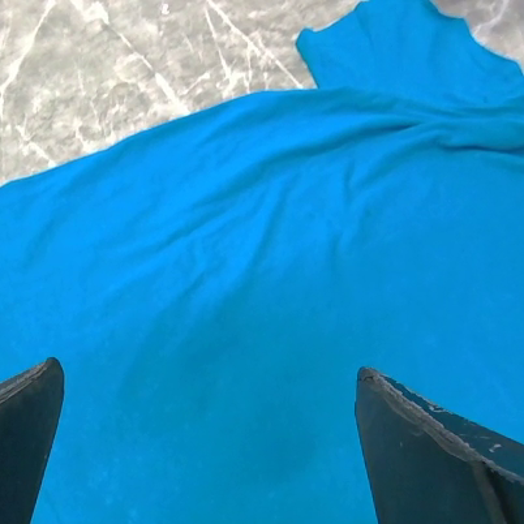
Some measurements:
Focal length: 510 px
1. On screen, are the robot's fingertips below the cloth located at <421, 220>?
Yes.
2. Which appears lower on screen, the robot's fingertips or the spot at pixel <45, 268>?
The robot's fingertips.
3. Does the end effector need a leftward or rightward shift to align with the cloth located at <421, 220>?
Right.
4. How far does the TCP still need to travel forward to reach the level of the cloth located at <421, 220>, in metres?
0.245 metres.
